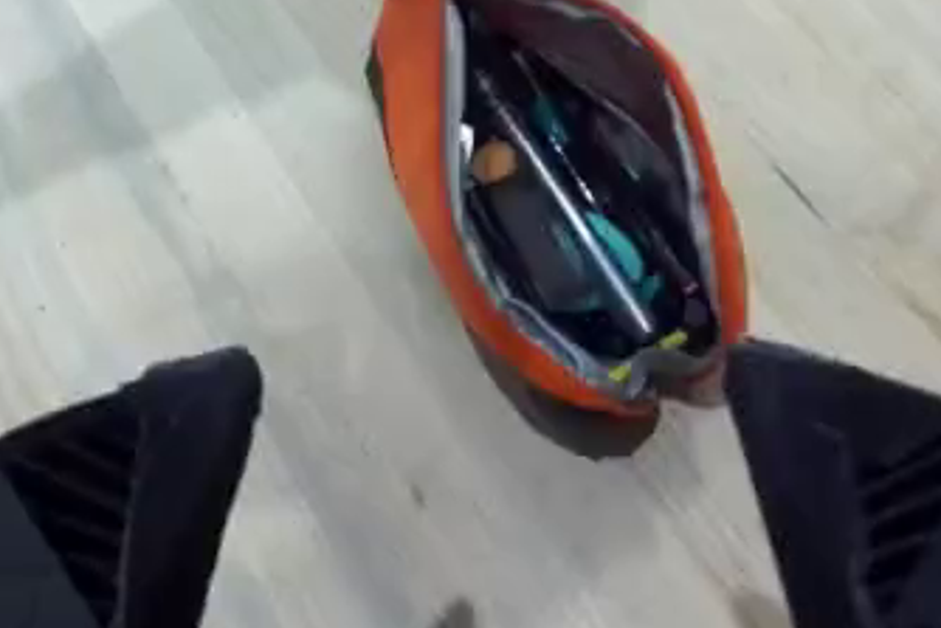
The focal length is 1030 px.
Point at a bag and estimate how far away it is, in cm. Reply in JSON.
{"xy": [488, 26], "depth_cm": 44.1}
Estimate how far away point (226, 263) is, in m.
0.467
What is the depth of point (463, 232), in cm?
36.3
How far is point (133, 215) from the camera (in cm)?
48.2
